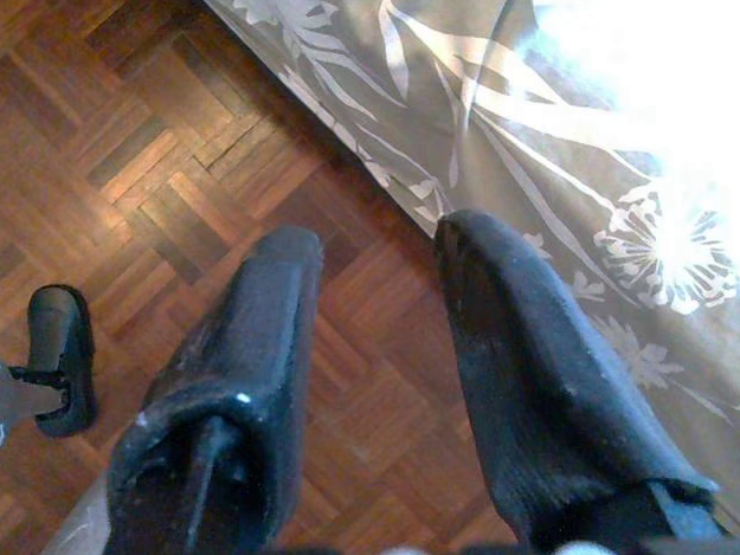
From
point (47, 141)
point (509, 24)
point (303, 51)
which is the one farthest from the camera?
point (47, 141)

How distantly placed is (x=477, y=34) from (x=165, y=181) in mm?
525

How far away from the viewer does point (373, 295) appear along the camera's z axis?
69.2cm

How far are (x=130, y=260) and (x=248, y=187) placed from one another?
0.190m

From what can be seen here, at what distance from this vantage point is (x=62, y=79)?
0.631m

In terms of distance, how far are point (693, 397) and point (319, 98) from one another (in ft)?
1.302

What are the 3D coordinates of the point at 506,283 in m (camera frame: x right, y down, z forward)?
(0.020, 0.001, 0.069)

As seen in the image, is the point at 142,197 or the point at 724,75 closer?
the point at 724,75

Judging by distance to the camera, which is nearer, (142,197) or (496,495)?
(496,495)

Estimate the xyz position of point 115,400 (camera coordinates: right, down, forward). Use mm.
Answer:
(-354, 171, 664)

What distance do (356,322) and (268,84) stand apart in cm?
35.5

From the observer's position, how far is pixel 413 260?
0.692 metres

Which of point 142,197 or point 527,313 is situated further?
point 142,197

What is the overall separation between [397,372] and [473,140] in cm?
46.8

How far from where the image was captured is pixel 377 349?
0.699 m

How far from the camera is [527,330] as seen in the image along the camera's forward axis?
2.48 inches

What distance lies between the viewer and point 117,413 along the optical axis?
0.664 meters

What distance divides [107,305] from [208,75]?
1.136 feet

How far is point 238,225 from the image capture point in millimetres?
665

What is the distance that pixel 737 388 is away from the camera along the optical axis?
12.20 inches

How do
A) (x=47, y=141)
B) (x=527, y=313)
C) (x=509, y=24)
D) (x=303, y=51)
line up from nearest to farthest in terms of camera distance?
(x=527, y=313) → (x=509, y=24) → (x=303, y=51) → (x=47, y=141)

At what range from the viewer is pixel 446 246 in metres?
0.097

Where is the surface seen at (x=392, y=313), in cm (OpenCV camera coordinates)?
(3.2, 5.2, 69.7)
